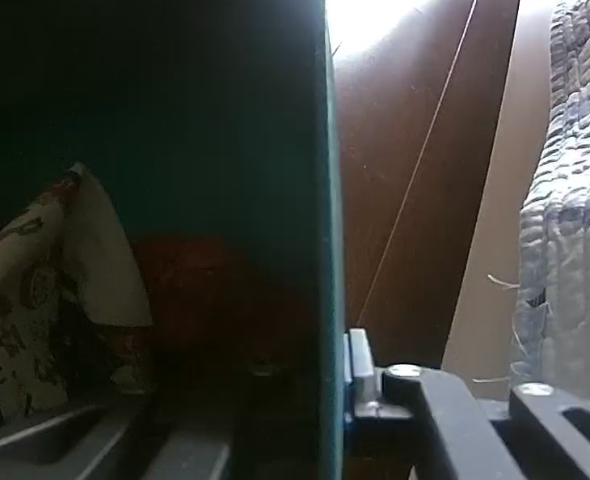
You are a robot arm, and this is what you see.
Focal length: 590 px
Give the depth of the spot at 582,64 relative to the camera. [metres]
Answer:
0.340 m.
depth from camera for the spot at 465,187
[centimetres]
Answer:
63.8 cm.
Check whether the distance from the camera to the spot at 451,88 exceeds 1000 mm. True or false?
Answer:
False.
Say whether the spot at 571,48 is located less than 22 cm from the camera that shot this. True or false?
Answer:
False.
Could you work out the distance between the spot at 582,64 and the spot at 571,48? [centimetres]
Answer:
2.9 cm.
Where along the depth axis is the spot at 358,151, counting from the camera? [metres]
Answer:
0.598 m.
